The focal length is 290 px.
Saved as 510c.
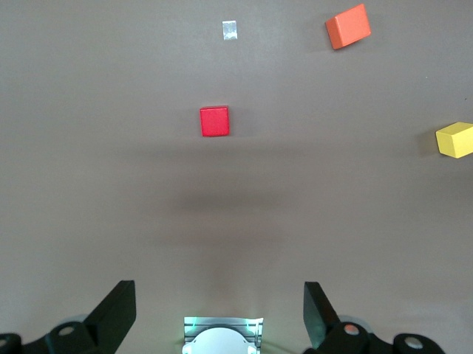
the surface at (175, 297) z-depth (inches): 27.1
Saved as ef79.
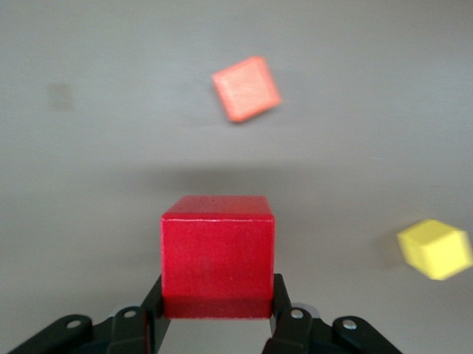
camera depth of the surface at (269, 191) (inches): 14.0
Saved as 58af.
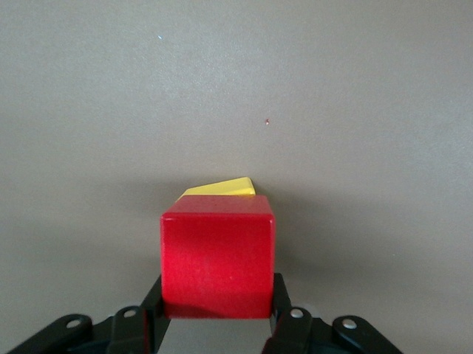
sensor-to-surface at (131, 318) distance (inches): 4.4
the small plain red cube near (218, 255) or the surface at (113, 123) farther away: surface at (113, 123)
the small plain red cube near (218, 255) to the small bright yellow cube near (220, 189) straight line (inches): 3.0
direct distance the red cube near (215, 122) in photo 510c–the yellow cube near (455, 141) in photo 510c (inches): 17.6
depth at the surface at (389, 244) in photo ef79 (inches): 15.1
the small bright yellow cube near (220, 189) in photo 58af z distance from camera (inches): 7.8
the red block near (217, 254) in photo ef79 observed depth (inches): 5.0
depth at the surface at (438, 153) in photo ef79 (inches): 14.5
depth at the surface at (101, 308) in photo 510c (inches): 4.7
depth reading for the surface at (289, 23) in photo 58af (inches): 7.9
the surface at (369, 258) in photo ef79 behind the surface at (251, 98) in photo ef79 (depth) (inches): 4.1
